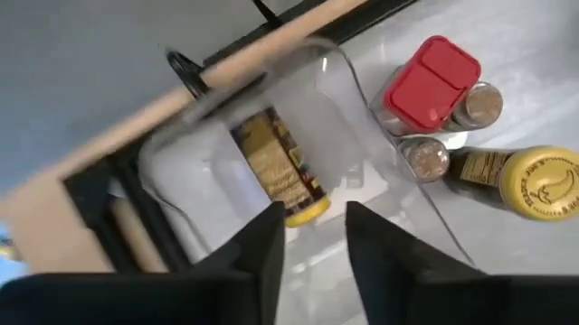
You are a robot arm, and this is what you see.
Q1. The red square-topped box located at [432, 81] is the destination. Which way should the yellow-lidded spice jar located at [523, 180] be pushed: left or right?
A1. left

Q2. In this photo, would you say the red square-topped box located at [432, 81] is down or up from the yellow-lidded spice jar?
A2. up

